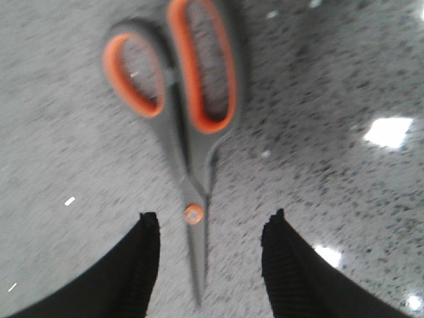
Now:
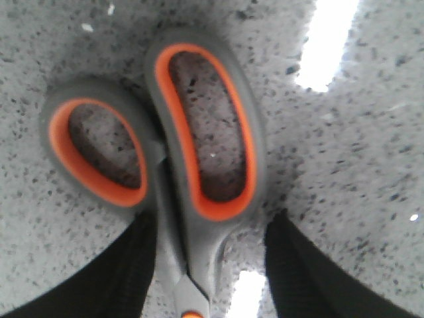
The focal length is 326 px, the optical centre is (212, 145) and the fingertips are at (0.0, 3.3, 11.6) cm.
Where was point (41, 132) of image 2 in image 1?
[102, 61]
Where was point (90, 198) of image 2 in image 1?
[131, 113]
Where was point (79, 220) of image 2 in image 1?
[124, 129]
